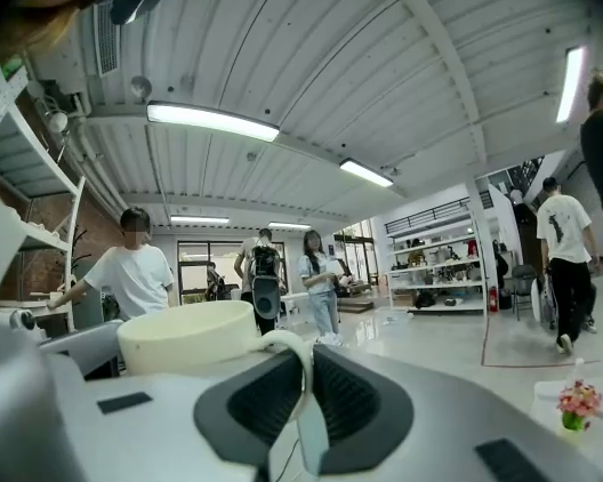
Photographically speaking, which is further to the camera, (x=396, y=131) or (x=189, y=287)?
(x=189, y=287)

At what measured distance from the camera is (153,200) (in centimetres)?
279.2

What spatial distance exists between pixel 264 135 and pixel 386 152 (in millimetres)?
2051

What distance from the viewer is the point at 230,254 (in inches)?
205.65

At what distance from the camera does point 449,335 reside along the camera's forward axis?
183.2cm

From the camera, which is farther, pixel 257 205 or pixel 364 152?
pixel 257 205

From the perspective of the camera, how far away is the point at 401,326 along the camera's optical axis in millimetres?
2750

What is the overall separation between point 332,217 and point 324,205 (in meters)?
0.794

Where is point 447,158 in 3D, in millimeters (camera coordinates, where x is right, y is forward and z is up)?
(2774, 2600, 1670)

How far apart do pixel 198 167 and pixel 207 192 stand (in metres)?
0.770

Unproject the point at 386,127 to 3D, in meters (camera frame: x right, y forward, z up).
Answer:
(1.161, 2.056, 1.603)

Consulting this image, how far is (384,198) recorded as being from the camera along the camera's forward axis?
4.368 metres

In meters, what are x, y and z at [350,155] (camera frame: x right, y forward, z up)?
(0.789, 2.677, 1.415)

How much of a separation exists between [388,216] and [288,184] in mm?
4965

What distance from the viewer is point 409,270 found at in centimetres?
339.7

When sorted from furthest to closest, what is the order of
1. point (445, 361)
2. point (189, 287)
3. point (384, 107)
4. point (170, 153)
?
point (189, 287)
point (170, 153)
point (384, 107)
point (445, 361)

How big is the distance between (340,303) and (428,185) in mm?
4494

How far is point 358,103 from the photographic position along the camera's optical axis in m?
1.712

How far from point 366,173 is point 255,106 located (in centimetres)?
178.1

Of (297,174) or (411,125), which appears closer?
(411,125)

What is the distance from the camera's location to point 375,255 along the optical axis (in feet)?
23.070

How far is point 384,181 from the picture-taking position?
2764mm

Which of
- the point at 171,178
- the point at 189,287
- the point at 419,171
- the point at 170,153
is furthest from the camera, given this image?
the point at 189,287
